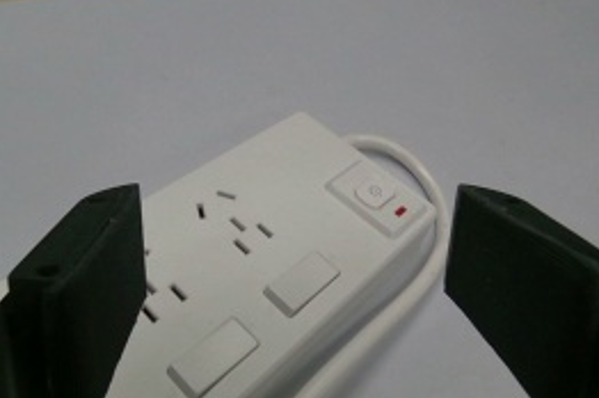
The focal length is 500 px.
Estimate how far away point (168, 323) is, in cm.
17.0
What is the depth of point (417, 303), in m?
0.216
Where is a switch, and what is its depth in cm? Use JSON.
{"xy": [220, 353], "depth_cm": 16.6}
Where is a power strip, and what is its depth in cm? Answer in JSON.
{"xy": [284, 229], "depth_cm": 20.2}
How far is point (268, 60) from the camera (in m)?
0.320
